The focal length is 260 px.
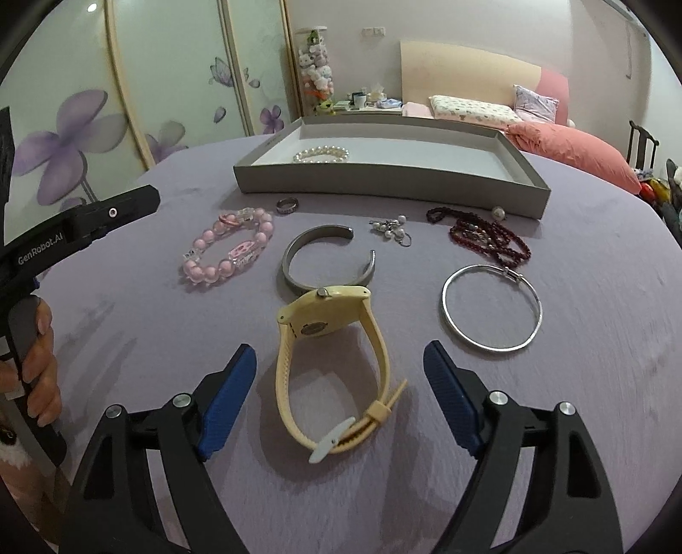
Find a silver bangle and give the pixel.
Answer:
[490,346]

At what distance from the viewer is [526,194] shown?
18.6 centimetres

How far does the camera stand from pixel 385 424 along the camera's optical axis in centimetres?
10.8

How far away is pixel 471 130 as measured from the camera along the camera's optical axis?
0.323 meters

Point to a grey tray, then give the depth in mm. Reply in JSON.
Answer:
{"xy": [384, 183], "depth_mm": 225}

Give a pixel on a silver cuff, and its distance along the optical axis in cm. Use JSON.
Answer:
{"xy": [294, 277], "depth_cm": 17.7}

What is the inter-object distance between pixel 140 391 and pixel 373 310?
0.162m

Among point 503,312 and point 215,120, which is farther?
point 215,120

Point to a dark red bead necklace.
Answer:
(486,239)

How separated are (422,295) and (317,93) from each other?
2127mm

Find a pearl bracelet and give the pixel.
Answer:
[320,154]

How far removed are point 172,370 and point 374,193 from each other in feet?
0.719

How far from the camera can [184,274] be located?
191 mm

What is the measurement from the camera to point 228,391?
0.080 meters

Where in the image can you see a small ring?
[287,207]

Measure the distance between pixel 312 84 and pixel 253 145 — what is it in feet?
5.823

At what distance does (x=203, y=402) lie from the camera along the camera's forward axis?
0.226ft

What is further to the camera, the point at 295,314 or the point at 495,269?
the point at 495,269

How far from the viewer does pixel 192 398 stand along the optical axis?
67mm

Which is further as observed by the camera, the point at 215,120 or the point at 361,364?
the point at 215,120

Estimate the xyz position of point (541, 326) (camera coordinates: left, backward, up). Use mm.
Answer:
(-127, -129, -32)

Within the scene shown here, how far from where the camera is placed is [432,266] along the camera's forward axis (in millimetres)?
172

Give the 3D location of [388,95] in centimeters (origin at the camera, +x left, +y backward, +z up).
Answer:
(-38.5, -175.2, 147.6)
